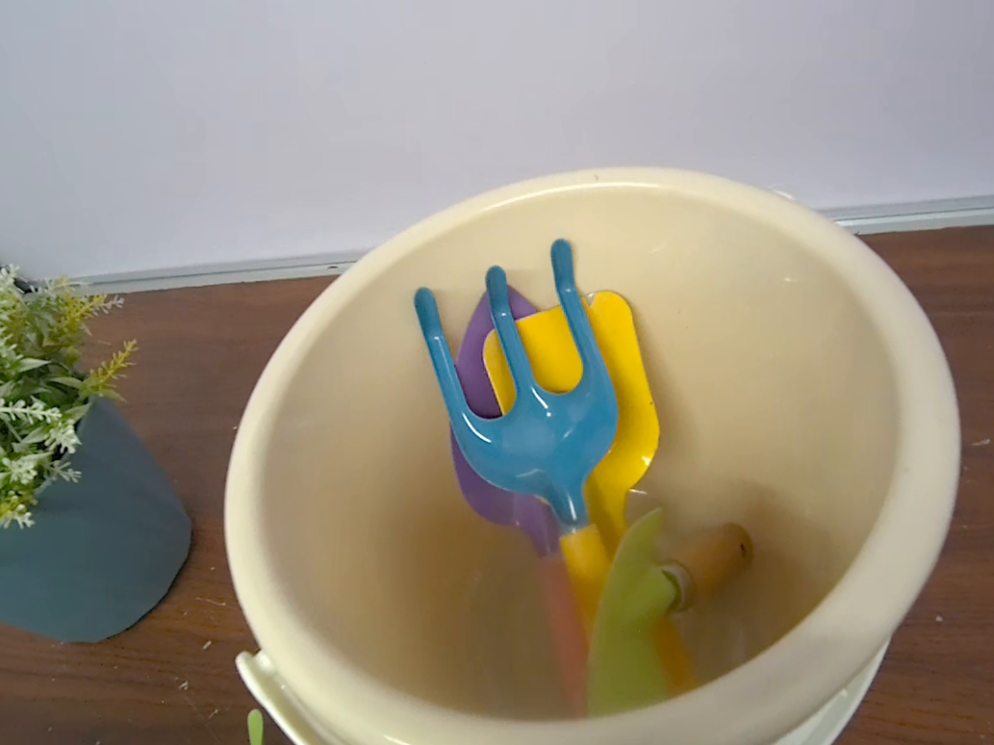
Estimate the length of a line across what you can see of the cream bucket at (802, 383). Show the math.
Physical size ≈ 22.0 cm
Edge pixels: (282, 341), (877, 664)
Size in pixels = sqrt((877 - 282)^2 + (664 - 341)^2) = 677 px
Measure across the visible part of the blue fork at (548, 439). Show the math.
Physical size ≈ 6.3 cm
Edge pixels: (469, 463), (616, 419)
Size in pixels = sqrt((616 - 469)^2 + (463 - 419)^2) = 153 px
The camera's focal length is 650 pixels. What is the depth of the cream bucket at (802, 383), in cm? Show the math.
Distance from the camera = focal length * physical size / size in pixels = 650 * 22.0 / 677 = 21.1 cm
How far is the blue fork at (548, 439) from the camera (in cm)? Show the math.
Distance from the camera = focal length * physical size / size in pixels = 650 * 6.3 / 153 = 26.8 cm
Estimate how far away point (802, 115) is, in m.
0.45
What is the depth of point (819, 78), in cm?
43.4
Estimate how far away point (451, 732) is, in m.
0.15
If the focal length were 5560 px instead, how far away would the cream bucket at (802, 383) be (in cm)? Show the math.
Distance from the camera = focal length * physical size / size in pixels = 5560 * 22.0 / 677 = 180.7 cm
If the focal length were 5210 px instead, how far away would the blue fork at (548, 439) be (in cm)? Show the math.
Distance from the camera = focal length * physical size / size in pixels = 5210 * 6.3 / 153 = 214.5 cm
